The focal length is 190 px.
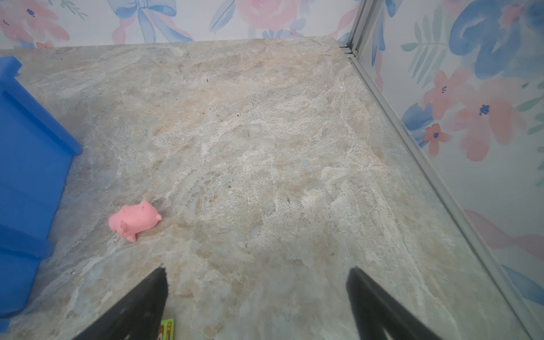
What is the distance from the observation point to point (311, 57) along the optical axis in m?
0.419

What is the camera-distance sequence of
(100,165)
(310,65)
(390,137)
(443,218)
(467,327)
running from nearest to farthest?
(467,327)
(443,218)
(100,165)
(390,137)
(310,65)

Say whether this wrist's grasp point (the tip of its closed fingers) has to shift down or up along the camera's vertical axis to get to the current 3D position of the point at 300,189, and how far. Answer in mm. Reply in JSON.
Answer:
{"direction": "up", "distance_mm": 26}

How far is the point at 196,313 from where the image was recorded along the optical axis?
7.02 inches

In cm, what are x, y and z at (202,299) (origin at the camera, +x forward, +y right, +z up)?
(18.4, -5.4, -11.7)

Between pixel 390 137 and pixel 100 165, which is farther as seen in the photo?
pixel 390 137

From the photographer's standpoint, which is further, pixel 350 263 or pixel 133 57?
pixel 133 57

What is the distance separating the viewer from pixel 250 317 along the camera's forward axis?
6.97 inches

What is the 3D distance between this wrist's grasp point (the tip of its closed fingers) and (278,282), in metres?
0.114

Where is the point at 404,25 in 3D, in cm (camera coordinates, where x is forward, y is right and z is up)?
(36.6, 28.0, 25.8)

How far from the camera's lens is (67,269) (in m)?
0.198

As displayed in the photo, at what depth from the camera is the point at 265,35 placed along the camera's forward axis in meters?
0.477

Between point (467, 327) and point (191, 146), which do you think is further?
point (191, 146)

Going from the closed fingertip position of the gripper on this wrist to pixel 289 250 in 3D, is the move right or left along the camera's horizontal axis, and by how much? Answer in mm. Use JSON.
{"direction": "right", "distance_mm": 34}

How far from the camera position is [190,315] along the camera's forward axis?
17.8 centimetres

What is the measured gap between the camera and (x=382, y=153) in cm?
27.9

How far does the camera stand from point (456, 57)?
0.926 feet

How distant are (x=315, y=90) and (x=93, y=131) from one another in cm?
37.9

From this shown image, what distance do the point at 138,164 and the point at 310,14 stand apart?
0.485m

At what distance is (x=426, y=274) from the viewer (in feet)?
0.643

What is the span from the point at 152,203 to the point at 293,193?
0.176 metres

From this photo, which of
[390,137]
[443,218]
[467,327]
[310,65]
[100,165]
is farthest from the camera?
[310,65]

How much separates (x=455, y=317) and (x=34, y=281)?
41.1cm

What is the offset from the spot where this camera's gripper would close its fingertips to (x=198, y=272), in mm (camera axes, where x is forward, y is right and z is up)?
(102, -61, -49)

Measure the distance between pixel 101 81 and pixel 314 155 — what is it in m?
0.423

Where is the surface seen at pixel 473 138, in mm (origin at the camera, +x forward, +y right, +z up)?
(269, 303, 41)

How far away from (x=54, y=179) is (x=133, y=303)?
27.3cm
